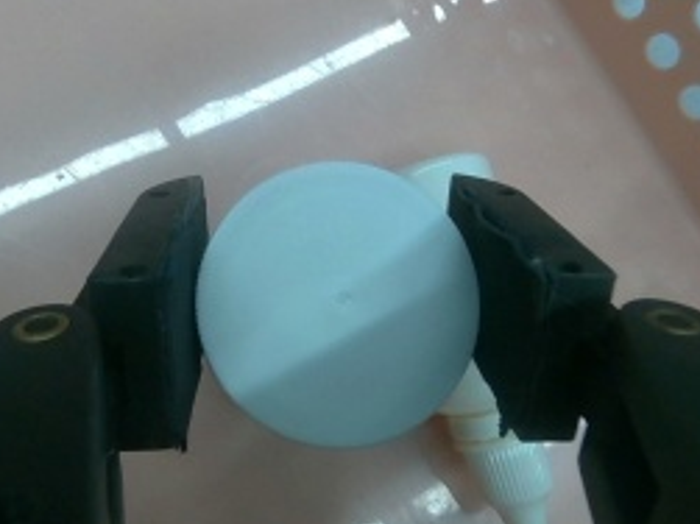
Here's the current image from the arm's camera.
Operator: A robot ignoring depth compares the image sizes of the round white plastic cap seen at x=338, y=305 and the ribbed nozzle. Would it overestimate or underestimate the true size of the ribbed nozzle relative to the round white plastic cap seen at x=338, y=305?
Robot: underestimate
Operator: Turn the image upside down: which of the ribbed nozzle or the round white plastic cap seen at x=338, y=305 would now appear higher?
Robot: the ribbed nozzle
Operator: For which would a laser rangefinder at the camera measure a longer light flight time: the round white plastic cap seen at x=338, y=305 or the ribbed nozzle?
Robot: the ribbed nozzle
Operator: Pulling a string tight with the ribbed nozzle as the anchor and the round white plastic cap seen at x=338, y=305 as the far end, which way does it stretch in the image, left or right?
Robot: left
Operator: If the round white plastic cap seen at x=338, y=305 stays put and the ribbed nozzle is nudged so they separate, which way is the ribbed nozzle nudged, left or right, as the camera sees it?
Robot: right
